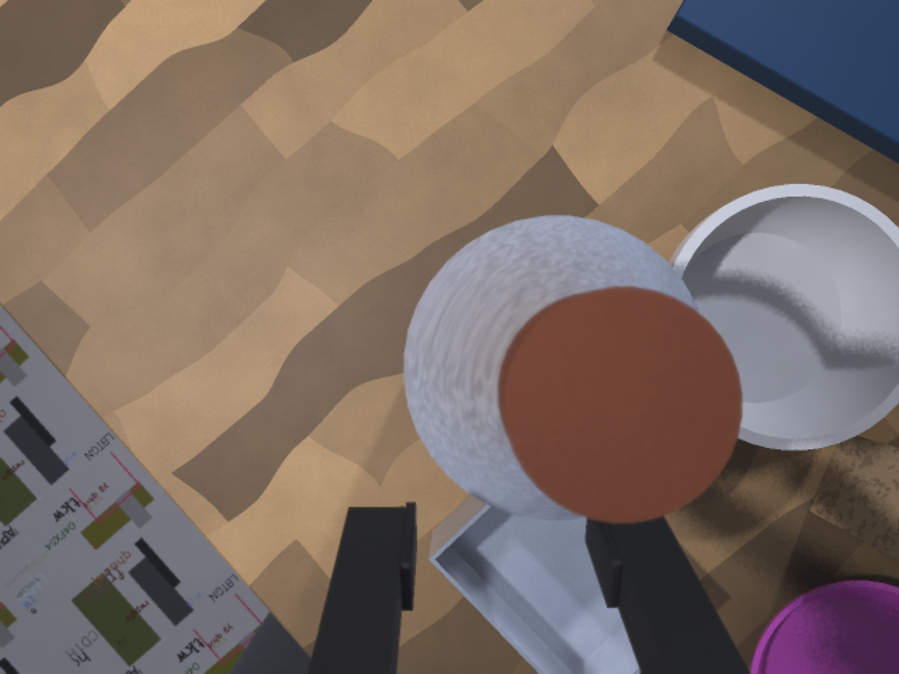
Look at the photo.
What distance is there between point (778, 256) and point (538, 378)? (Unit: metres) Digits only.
0.21
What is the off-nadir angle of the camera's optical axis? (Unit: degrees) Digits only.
2
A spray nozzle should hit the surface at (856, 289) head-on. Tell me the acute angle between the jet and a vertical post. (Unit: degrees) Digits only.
62
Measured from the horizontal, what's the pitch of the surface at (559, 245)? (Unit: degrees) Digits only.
60
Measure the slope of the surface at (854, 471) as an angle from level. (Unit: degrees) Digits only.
90
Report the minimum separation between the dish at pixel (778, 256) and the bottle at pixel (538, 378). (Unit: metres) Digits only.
0.02
